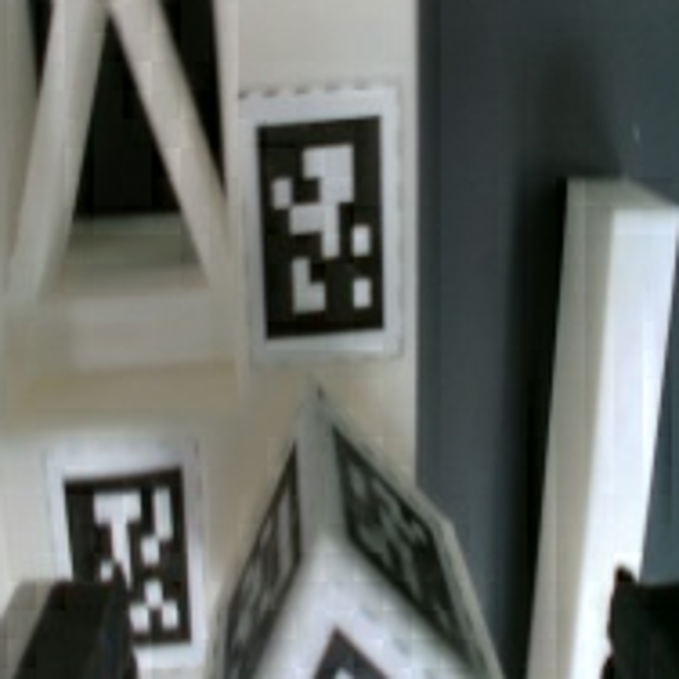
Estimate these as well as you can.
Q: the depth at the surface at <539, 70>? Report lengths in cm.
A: 18.9 cm
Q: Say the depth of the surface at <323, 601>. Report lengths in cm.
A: 6.6 cm
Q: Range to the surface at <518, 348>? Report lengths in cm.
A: 20.5 cm
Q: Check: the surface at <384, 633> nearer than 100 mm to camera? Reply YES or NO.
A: YES
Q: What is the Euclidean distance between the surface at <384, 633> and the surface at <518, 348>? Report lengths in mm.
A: 152 mm
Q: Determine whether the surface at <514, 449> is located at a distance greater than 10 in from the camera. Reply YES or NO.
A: NO
